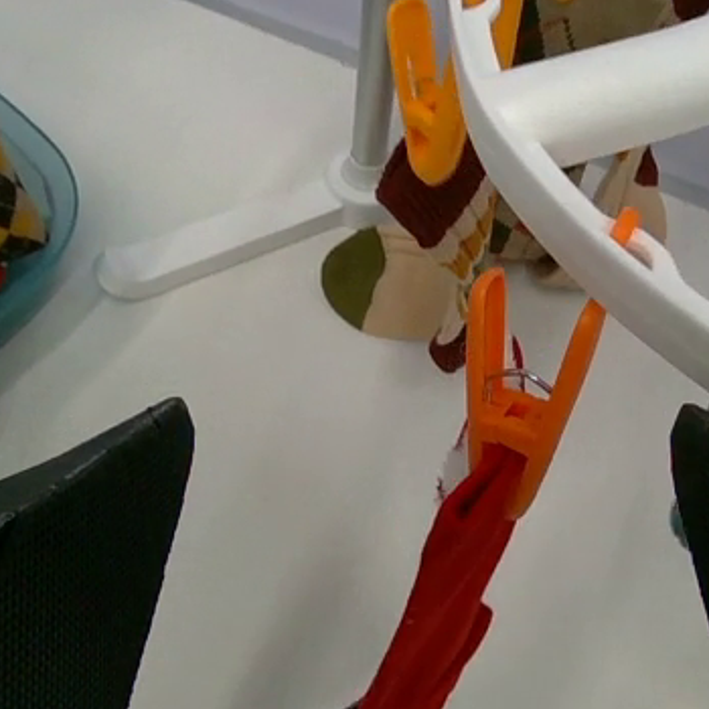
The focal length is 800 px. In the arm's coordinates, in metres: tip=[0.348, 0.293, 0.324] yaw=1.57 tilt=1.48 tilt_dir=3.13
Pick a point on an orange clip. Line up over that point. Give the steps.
Orange clip: pixel (495, 406)
Where the gripper would land: (386, 694)
Error right in the picture ≈ 0.017 m
Error up in the picture ≈ 0.017 m
Picture right, in the arm's axes = (cos(yaw), sin(yaw)) = (cos(1.57), sin(1.57)) = (0.001, 1.000)
Picture up, in the arm's axes = (-sin(yaw), cos(yaw)) = (-1.000, 0.001)
Move = error right · picture right + error up · picture up = 0.017 · (0.001, 1.000) + 0.017 · (-1.000, 0.001) = (-0.017, 0.017) m
New position = tip + move = (0.348, 0.293) + (-0.017, 0.017) = (0.331, 0.310) m
Distance to move = √((-0.017)² + 0.017²) = 0.024 m
Lined up to begin with (within 0.02 m)? 0.024 ≥ 0.02, so no
